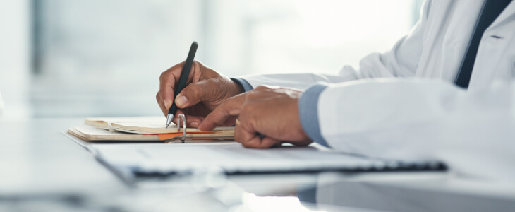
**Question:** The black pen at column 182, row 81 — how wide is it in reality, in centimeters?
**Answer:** 1.0 cm

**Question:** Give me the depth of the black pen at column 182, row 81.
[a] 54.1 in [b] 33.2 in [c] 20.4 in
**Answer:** [b]

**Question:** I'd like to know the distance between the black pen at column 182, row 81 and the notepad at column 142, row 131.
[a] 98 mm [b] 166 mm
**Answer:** [b]

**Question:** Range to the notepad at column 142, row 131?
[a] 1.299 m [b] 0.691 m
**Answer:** [b]

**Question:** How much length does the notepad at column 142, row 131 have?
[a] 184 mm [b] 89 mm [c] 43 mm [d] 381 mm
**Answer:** [a]

